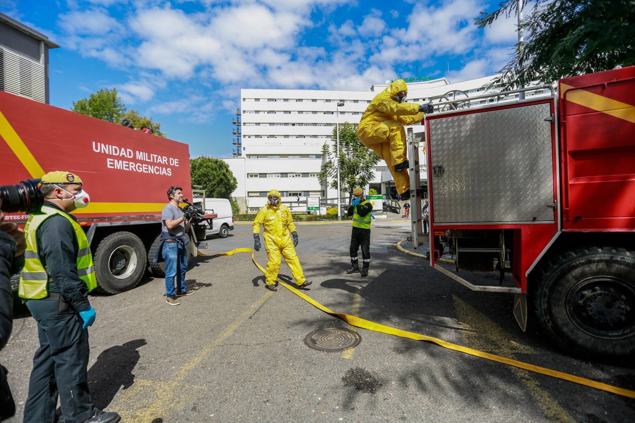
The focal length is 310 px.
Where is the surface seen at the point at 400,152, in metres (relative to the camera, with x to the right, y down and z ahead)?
(1.17, -0.84, 4.39)

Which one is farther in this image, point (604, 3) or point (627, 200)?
point (604, 3)

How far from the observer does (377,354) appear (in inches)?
131

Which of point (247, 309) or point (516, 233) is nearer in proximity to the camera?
point (516, 233)

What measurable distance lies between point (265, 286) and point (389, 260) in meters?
3.90

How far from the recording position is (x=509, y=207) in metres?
3.44

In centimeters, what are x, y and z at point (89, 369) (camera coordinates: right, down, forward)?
(-236, 163, 321)

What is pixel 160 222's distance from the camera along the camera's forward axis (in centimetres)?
704

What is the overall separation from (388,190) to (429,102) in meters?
34.1

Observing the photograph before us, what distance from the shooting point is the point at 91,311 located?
2.36 meters

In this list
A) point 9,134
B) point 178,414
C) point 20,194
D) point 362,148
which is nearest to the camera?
point 20,194

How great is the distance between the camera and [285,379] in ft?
9.53

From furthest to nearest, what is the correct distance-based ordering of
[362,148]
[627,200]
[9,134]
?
[362,148] > [9,134] > [627,200]

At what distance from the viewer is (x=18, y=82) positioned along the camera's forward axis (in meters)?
8.79

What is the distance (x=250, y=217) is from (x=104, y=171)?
2877 cm

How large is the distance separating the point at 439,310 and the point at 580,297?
70.9 inches

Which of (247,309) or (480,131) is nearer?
(480,131)

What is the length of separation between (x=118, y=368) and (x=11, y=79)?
990 cm

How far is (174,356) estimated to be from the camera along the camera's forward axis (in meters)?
3.46

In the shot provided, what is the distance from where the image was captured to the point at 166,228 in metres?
5.40

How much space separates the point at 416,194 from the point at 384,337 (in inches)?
73.2

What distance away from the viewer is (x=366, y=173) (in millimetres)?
29906

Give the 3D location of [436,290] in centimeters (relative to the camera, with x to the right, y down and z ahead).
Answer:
(212, 141, 553)
